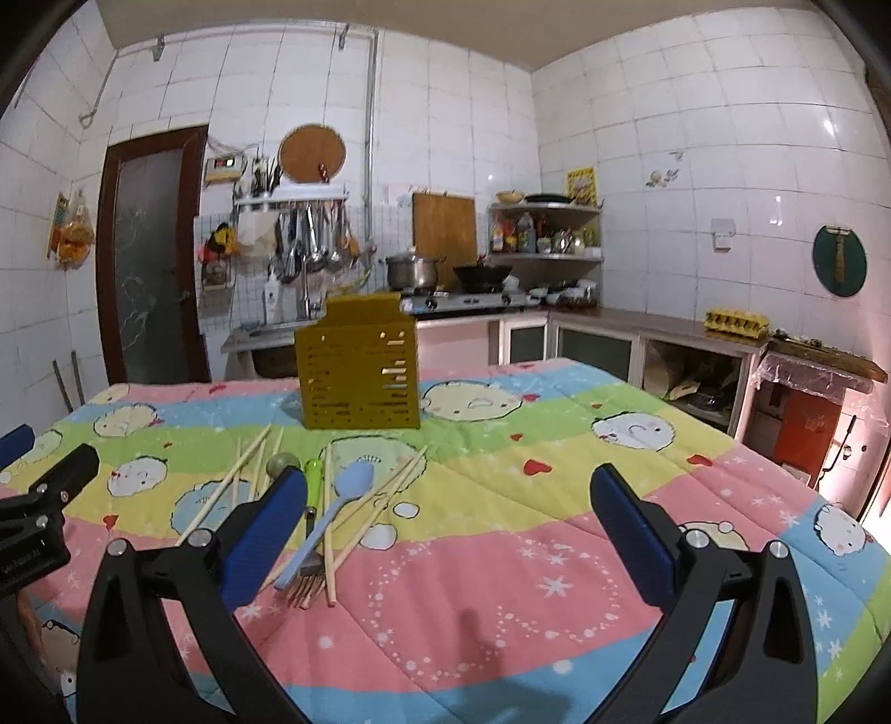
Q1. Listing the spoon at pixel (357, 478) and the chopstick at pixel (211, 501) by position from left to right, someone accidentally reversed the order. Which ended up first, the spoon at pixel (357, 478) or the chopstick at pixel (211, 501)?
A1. the spoon

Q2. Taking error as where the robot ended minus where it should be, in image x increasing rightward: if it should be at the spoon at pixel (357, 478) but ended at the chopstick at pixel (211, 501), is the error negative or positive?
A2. negative

